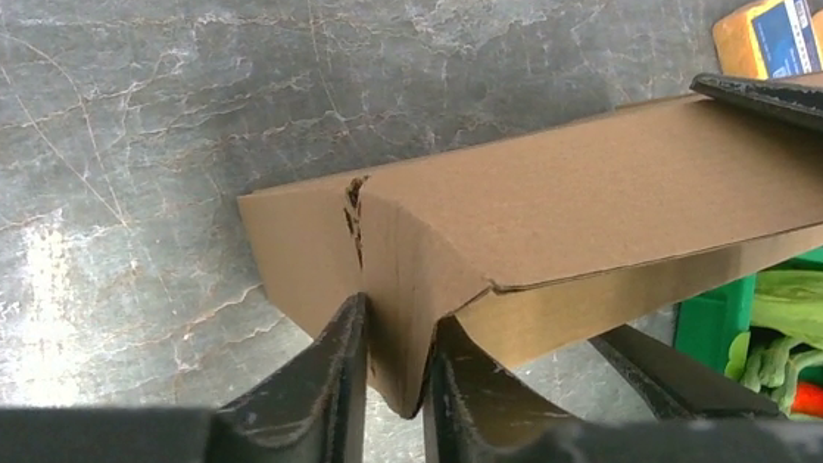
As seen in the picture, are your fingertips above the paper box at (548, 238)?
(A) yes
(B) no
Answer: (B) no
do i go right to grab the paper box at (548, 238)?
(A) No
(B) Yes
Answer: (B) Yes
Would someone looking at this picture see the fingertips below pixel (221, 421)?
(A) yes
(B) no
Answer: (B) no
